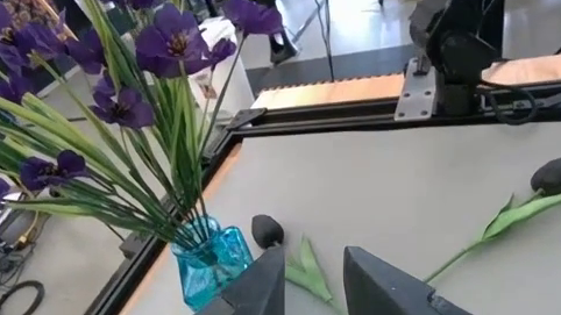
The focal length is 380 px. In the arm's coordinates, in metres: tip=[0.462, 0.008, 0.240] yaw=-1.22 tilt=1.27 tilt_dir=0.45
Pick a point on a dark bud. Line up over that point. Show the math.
Dark bud: at (554, 177)
Spot straight below the gripper: below the image
Gap right in the image ~ 0.212 m
Gap up in the image ~ 0.236 m
Image right, in the arm's axes = (cos(yaw), sin(yaw)) = (cos(-1.22), sin(-1.22)) = (0.344, -0.939)
Image up, in the arm's axes = (-sin(yaw), cos(yaw)) = (0.939, 0.344)
Move = gap right * image right + gap up * image up = 0.212 * (0.344, -0.939) + 0.236 * (0.939, 0.344) = (0.295, -0.118) m
Goal = tip + move = (0.462, 0.008) + (0.295, -0.118) = (0.757, -0.110) m
Distance to move = sqrt(0.295**2 + (-0.118)**2) = 0.318 m
Lined up already (within 0.02 m)? 0.318 >= 0.02, so no
